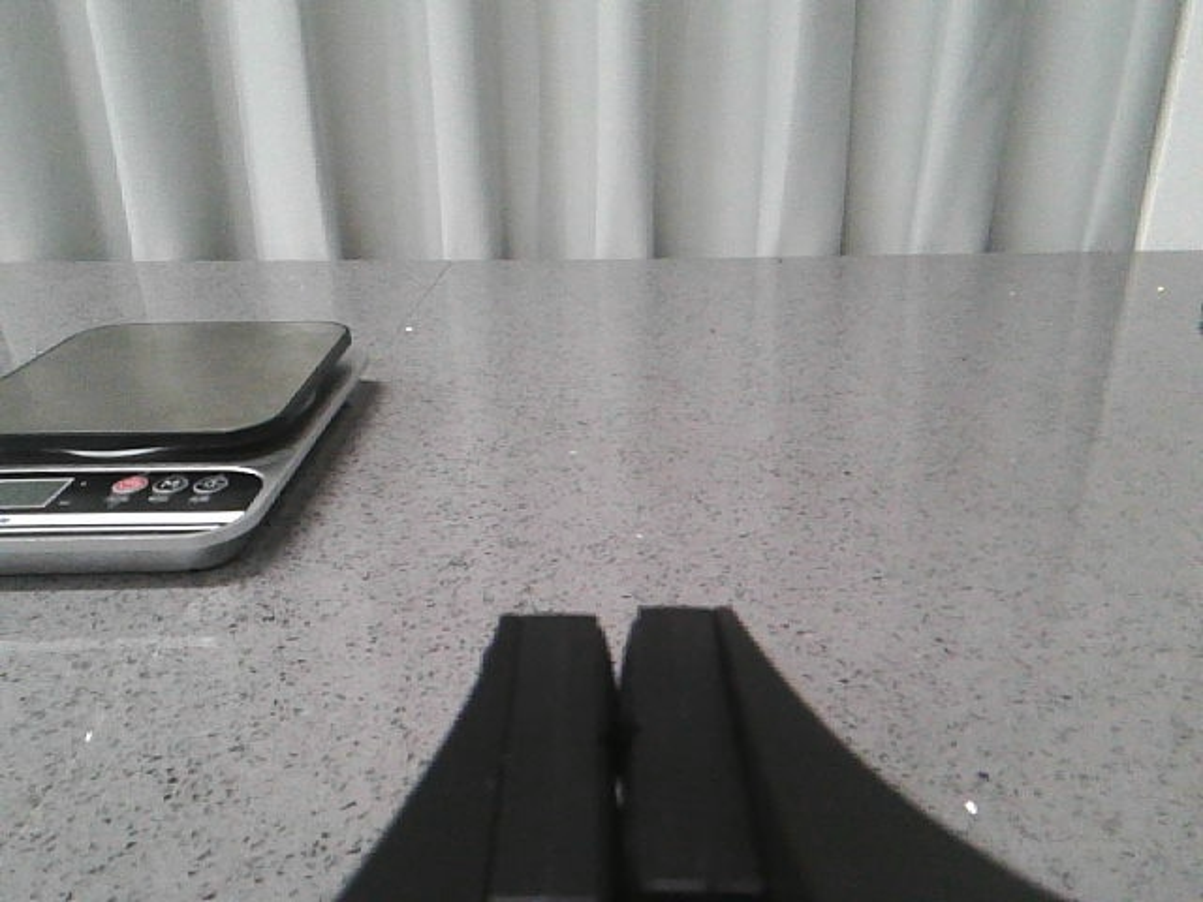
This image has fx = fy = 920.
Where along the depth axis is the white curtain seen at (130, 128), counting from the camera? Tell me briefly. Estimated at 747 millimetres.
